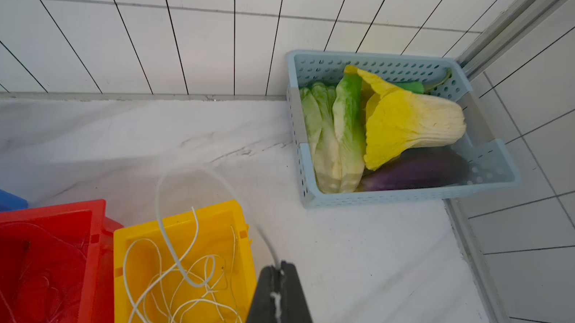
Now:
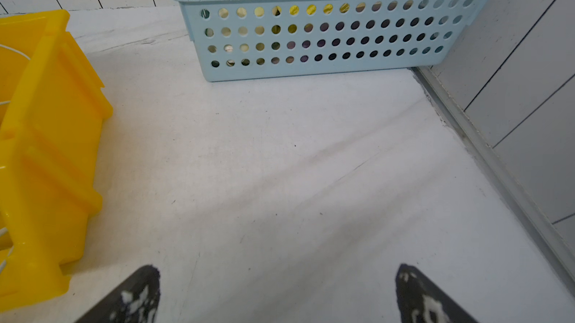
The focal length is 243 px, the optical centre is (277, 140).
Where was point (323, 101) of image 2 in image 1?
[385, 232]
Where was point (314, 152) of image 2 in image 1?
[383, 281]
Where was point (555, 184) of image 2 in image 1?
[517, 297]
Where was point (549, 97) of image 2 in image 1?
[527, 248]
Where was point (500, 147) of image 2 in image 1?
[488, 257]
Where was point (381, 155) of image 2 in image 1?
[423, 285]
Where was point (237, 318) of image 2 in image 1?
out of view
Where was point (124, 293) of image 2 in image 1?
on the gripper
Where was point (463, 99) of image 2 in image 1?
[470, 211]
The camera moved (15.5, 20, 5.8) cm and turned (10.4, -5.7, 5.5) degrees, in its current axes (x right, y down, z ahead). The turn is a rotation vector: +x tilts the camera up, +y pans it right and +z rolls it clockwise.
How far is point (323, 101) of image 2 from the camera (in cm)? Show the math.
Match in image 1: (385, 232)
Lens distortion: small, but non-square pixels can throw off triangulation
Depth by eye ~ 24.3 cm
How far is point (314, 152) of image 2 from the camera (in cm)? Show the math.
Match in image 1: (383, 281)
Lens distortion: small, but non-square pixels can throw off triangulation
Depth by eye ~ 20.7 cm
